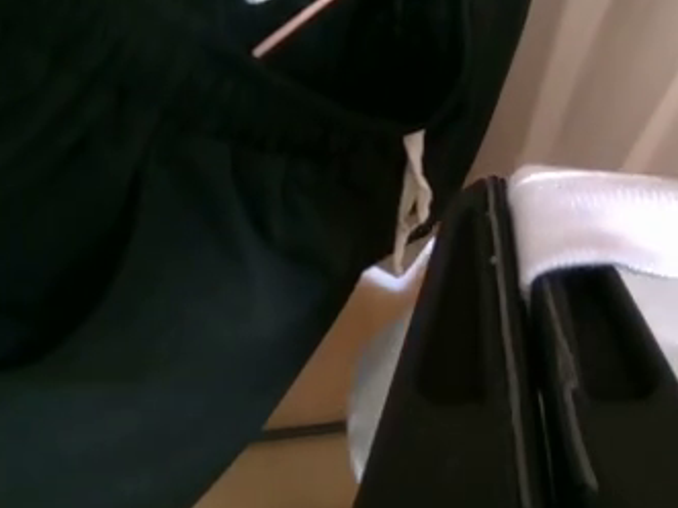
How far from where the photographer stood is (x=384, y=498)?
0.073 m

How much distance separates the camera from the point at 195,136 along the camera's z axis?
277 mm

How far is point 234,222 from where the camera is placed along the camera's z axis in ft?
0.994

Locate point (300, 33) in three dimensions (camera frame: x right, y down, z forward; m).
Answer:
(-0.017, -0.107, 0.329)

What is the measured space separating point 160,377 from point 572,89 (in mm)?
709

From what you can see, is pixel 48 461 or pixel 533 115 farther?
pixel 533 115

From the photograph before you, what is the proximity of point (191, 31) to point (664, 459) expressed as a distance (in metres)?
0.229

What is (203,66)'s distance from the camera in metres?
0.264

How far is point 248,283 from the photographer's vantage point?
324 mm

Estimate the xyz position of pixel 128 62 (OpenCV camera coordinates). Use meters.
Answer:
(-0.071, -0.067, 0.247)

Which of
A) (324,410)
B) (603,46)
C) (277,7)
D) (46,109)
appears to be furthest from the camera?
(324,410)

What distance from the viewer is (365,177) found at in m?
0.348

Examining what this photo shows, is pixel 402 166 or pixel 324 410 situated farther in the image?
pixel 324 410

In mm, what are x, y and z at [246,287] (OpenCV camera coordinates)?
(-41, 15, 324)

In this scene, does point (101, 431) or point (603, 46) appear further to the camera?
point (603, 46)

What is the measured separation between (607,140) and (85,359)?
0.842 meters

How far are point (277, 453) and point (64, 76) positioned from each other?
96.5 centimetres

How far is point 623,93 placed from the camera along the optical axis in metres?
0.856

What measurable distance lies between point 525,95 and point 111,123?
716 millimetres

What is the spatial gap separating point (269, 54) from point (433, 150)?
0.399 feet

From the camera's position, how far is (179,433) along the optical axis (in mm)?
381

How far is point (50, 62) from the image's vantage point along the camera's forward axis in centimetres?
23.1

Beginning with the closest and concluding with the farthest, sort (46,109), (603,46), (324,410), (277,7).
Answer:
(46,109), (277,7), (603,46), (324,410)
